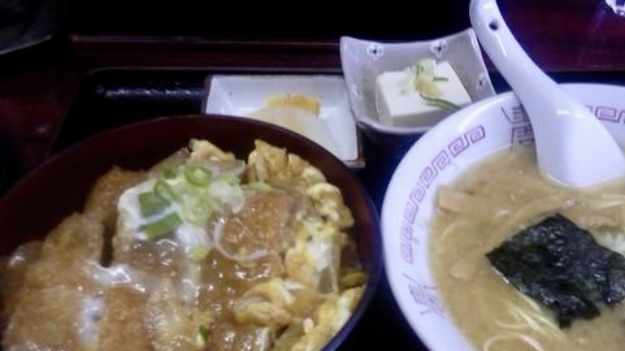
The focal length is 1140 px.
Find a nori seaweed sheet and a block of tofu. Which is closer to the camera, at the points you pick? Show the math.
Nori seaweed sheet: pixel (565, 269), depth: about 53.3 cm
Block of tofu: pixel (413, 102), depth: about 61.3 cm
Depths: 53.3 < 61.3
Closer: nori seaweed sheet
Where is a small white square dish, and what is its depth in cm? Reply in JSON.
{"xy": [291, 116], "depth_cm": 62.8}
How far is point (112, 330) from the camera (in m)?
0.46
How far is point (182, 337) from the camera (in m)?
0.46
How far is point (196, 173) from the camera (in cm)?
50.2
